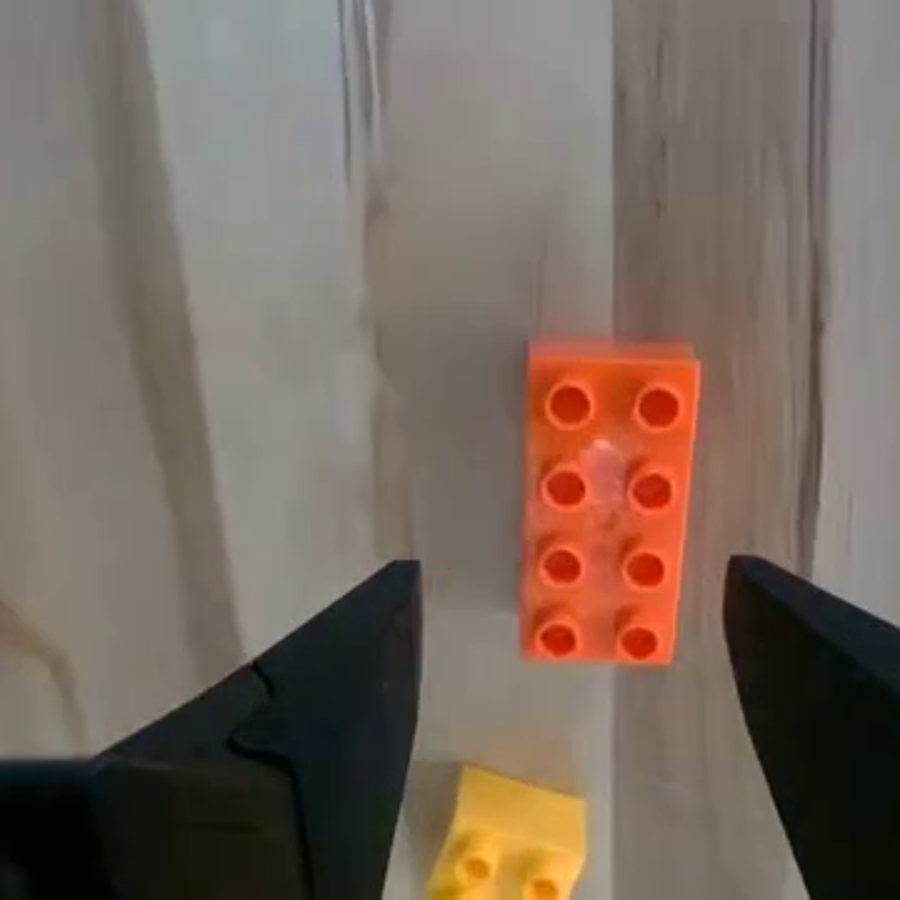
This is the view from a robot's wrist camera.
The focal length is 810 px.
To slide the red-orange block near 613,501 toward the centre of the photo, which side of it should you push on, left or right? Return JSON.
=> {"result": "right"}
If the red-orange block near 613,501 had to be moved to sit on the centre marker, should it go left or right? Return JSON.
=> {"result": "left"}
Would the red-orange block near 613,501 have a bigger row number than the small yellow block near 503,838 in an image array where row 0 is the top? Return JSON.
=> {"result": "no"}
